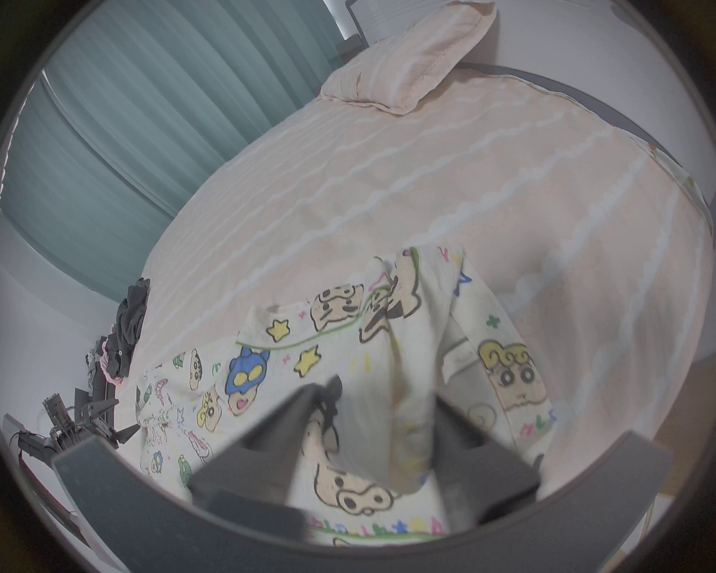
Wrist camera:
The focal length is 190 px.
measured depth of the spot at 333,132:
33.8cm
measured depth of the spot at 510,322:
10.1cm
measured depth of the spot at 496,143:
16.4cm
